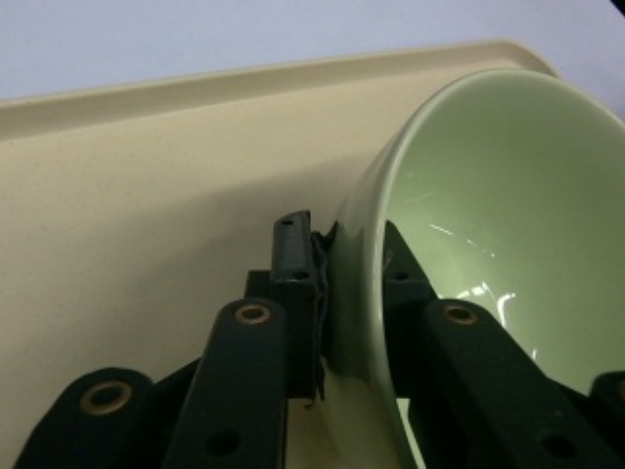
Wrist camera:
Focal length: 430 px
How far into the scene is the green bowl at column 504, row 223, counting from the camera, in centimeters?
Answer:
roughly 18.4 cm
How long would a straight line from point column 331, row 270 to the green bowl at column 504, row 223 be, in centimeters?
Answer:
roughly 11.9 cm
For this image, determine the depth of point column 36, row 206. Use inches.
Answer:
roughly 5.3 in
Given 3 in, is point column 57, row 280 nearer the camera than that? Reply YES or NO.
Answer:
NO
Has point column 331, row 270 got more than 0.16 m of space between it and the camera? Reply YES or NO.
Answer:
NO
